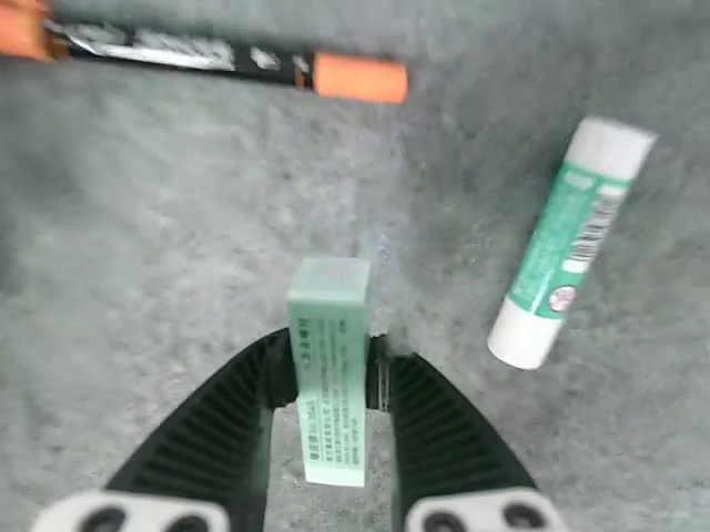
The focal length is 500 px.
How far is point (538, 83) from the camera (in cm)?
15.0
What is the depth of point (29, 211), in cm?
16.6
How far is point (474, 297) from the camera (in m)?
0.180
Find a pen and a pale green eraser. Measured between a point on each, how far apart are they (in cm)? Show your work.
Pen: at (223, 57), depth ≈ 14.2 cm
Pale green eraser: at (330, 382), depth ≈ 12.4 cm
Difference in the image plane ≈ 9.4 cm
Depth difference = 14.2 − 12.4 = 1.8 cm
Straight-line distance = √(difference in the image plane² + depth difference²) = √(9.4² + 1.8²) = 9.6 cm
